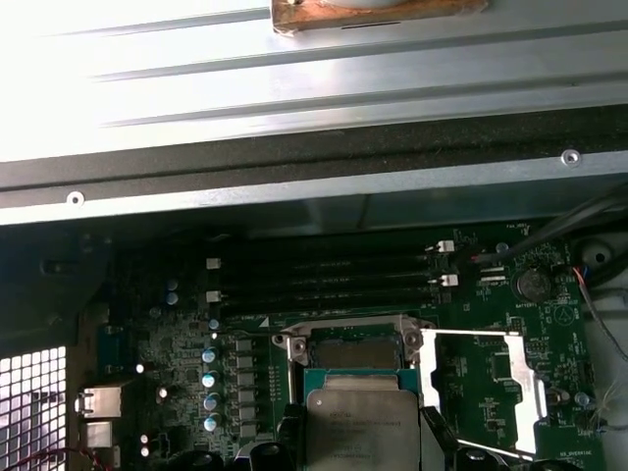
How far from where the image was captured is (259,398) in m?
0.243

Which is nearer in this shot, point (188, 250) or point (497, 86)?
point (188, 250)

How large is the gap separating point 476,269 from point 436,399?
84mm

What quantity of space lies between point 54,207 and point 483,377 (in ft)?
0.784

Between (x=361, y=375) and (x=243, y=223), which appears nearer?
(x=361, y=375)

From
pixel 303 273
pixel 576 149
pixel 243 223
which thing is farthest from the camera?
pixel 303 273

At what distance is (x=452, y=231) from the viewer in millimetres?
249

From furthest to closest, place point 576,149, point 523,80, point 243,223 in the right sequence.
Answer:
point 523,80
point 243,223
point 576,149

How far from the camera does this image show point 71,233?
0.183 metres

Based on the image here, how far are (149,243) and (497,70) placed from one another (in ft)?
0.898

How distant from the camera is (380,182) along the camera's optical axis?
0.105 metres

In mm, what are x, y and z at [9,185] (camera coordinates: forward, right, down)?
(112, -89, -16)

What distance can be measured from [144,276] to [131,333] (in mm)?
38

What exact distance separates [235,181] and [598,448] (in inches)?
10.52

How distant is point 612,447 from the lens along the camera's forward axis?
24.3 centimetres

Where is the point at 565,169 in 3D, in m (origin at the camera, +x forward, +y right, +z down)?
(0.103, 0.067, -0.019)

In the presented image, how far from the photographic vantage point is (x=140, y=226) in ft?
0.676

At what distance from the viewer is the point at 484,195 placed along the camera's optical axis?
0.572ft

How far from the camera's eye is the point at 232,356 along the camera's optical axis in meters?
0.247

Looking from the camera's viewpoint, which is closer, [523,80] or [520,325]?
[520,325]

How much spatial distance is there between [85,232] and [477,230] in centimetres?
22.6

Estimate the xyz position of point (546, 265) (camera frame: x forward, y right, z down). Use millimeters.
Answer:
(244, 147, 16)

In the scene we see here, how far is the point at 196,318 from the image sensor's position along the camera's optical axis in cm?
25.3
